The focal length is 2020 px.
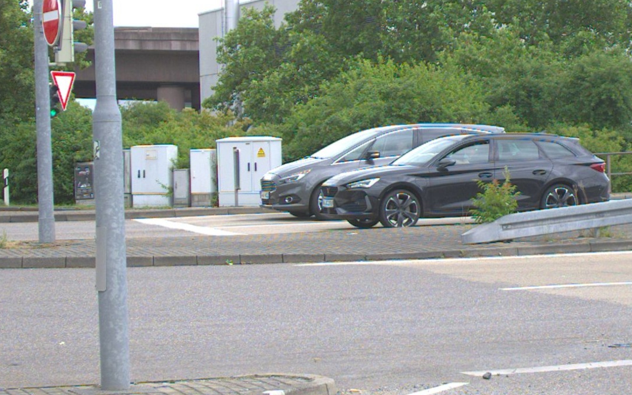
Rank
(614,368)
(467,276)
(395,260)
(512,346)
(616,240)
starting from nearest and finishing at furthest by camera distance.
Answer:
1. (614,368)
2. (512,346)
3. (467,276)
4. (395,260)
5. (616,240)

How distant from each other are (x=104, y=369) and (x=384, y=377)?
195 centimetres

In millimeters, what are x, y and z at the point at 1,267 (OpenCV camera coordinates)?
(-3633, 805, 23445)

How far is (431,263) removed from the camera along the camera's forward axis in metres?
23.5

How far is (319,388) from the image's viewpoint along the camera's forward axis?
11.7 metres

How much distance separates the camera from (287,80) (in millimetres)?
79409

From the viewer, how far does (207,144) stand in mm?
52668

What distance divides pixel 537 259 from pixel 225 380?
1162cm

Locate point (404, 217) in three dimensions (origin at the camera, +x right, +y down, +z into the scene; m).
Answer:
(1.34, 0.30, 30.64)

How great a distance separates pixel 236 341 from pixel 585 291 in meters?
5.26

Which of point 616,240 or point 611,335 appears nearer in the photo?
point 611,335

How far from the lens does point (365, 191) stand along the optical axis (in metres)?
30.7

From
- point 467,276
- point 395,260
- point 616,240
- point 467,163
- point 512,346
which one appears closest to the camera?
point 512,346

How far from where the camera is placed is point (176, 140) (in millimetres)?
53300

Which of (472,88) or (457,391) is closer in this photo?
(457,391)

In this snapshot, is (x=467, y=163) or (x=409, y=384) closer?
(x=409, y=384)

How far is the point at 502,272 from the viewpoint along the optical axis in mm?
21854

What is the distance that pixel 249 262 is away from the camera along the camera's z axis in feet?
77.0

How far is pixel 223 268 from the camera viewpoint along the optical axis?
908 inches

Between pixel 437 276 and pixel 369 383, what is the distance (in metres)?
8.32

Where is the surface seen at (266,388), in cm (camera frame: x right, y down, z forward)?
(-29, 110, 1179)

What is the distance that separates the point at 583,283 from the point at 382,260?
13.8 ft

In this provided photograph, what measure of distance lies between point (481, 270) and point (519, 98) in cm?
3153
